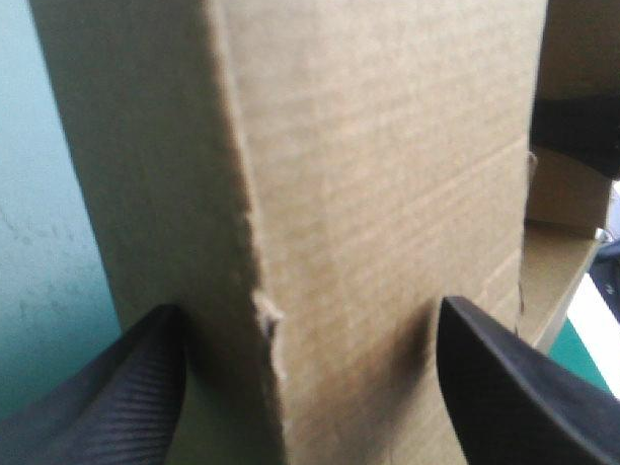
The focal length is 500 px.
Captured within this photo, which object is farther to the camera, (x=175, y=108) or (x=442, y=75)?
(x=442, y=75)

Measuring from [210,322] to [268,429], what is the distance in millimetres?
24

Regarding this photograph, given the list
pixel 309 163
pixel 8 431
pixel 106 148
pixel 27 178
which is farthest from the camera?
pixel 27 178

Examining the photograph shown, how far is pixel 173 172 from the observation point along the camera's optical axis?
0.10m

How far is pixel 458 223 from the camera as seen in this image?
0.14 m

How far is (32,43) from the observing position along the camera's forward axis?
0.42 m

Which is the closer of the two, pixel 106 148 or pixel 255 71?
pixel 255 71

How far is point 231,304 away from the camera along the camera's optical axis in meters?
0.10

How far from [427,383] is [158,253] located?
0.08 metres

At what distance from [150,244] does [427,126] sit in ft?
0.23

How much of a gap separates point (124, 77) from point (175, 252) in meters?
0.04

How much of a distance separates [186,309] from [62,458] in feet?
0.17

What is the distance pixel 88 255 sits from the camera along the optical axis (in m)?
0.38

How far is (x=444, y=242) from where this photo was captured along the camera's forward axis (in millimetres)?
134

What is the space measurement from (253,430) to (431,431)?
0.214 ft

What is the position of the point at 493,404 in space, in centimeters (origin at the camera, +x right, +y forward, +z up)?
(3.2, 9.1, -3.0)

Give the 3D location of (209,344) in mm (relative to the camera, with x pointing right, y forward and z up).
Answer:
(-22, 110, -24)

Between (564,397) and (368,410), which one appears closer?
(564,397)

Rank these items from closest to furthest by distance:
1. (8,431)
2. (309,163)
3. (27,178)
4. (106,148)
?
(8,431), (309,163), (106,148), (27,178)

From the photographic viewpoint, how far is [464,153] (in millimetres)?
132

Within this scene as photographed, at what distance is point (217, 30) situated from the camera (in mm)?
71

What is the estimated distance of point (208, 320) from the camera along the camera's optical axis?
10.6 centimetres

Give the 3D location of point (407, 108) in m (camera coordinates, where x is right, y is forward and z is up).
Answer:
(0.021, 0.109, 0.027)
